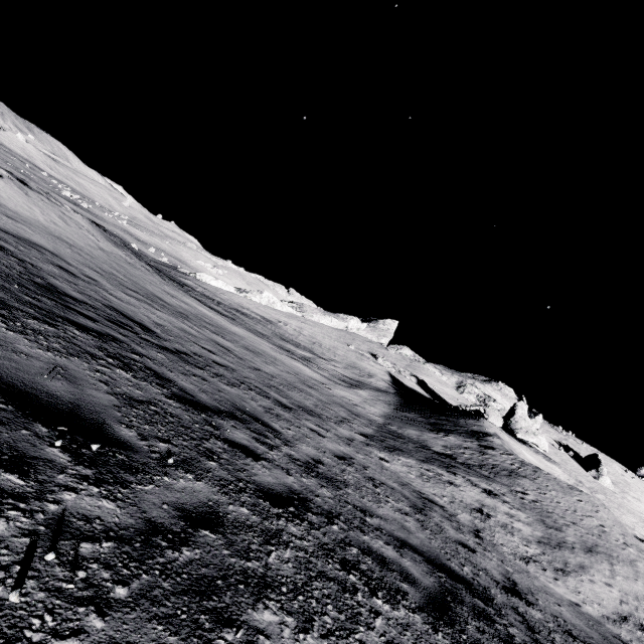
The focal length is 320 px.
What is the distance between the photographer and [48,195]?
16234mm

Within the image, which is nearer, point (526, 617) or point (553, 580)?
point (526, 617)

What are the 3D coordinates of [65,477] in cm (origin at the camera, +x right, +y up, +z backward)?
(-170, -103, -214)

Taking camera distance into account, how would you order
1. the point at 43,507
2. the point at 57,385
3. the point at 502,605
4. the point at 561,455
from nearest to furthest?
the point at 43,507
the point at 57,385
the point at 502,605
the point at 561,455

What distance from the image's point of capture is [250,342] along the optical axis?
1612 cm

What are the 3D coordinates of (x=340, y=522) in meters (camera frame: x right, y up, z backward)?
(0.25, -2.68, -4.30)

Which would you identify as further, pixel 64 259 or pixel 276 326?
pixel 276 326

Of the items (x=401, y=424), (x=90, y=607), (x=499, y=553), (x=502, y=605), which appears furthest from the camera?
(x=401, y=424)

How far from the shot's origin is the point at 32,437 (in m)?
2.29

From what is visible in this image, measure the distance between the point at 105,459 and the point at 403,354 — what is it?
49.9 metres

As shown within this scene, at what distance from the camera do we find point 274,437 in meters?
6.15

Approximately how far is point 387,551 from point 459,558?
277 centimetres

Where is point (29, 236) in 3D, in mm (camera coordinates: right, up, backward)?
(-8631, 2511, -9508)

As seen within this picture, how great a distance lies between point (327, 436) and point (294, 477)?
407cm

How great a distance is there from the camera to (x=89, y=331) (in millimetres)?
5145

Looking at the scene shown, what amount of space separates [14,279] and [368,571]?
23.5 ft

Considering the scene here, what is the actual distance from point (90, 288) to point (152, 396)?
572 cm

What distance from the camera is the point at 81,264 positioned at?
33.7ft

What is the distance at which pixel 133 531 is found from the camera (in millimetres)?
2066

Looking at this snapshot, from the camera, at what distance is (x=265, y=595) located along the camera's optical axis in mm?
2260

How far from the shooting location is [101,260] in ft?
42.0

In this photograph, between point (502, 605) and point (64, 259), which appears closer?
point (502, 605)

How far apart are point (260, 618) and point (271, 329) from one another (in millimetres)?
25247
